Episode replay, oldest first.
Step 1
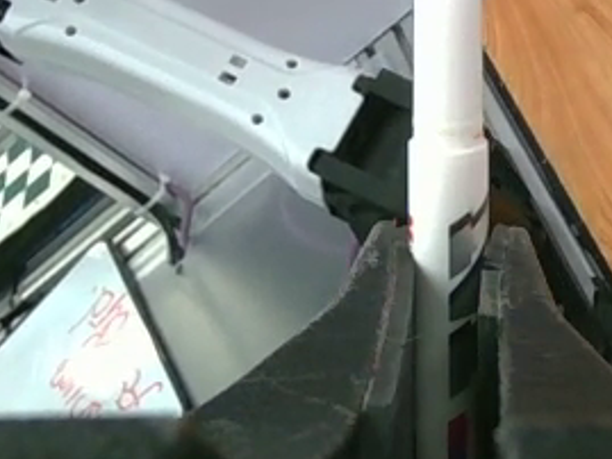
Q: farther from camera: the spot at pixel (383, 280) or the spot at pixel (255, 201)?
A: the spot at pixel (255, 201)
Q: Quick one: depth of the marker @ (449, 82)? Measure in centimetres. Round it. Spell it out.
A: twelve centimetres
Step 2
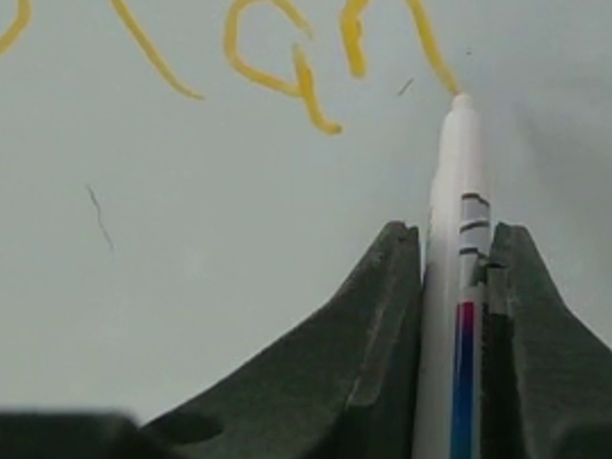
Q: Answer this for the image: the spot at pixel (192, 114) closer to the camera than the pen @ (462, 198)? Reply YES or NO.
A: NO
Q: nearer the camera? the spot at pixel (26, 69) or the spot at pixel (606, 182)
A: the spot at pixel (606, 182)
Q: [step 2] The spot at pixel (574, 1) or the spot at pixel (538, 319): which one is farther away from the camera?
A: the spot at pixel (574, 1)
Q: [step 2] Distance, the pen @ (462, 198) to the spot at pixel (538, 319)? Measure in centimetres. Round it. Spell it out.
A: six centimetres
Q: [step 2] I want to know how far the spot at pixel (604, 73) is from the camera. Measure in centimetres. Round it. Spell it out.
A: nineteen centimetres
